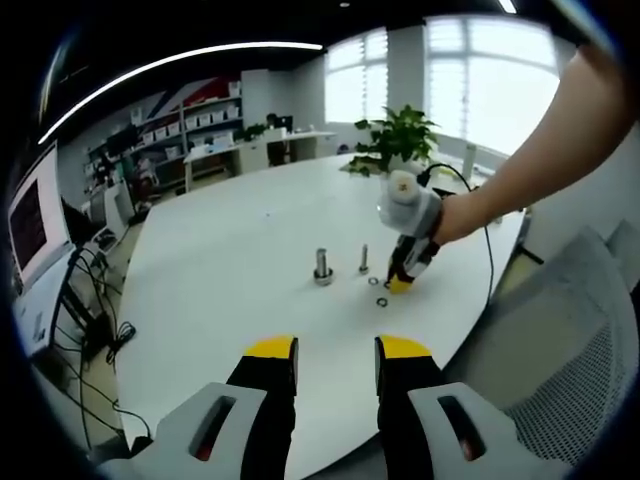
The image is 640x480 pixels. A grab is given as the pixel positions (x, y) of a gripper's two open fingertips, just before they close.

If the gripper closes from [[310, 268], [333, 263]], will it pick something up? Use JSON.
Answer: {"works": true}

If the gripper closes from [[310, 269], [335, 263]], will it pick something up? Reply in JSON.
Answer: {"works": true}

